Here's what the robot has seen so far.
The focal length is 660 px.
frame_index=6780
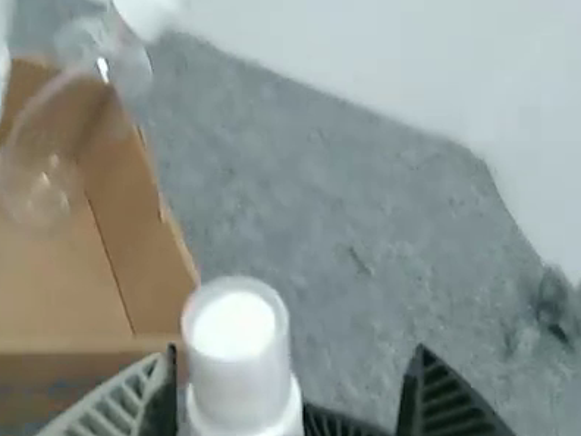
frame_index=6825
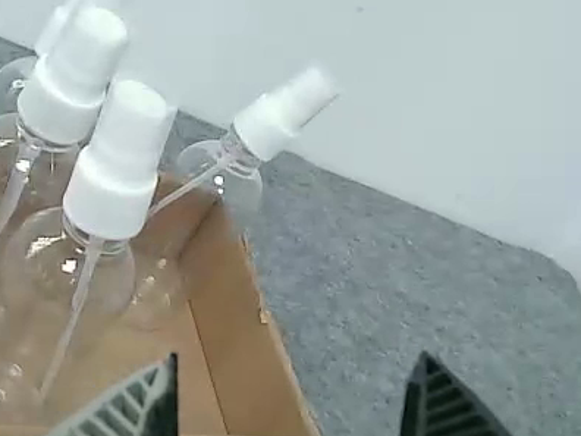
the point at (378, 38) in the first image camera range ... 0.69 m
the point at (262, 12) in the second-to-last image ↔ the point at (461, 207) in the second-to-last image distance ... 0.27 m
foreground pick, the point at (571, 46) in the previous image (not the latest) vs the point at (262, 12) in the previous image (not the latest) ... the point at (262, 12) in the previous image (not the latest)
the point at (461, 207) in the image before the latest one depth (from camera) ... 0.67 m
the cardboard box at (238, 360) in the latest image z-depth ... 0.27 m
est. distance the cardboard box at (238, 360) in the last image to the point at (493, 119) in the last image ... 0.42 m
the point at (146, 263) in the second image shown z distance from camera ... 0.29 m
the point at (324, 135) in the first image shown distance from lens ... 0.61 m
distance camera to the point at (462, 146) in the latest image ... 0.62 m
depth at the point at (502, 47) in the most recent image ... 0.57 m
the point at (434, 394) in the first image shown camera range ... 0.11 m
